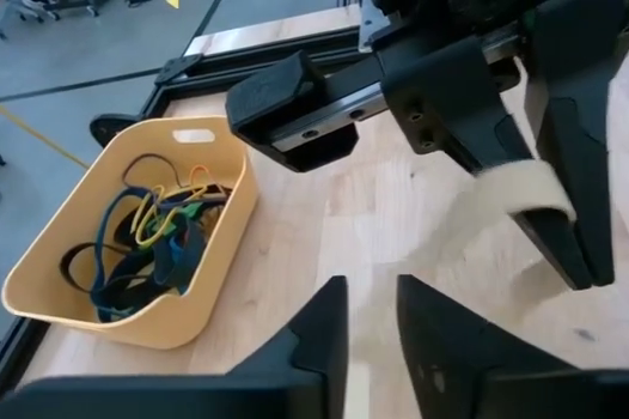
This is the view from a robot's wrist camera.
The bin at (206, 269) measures 15 cm across.
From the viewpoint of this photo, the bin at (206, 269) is 29 cm away.
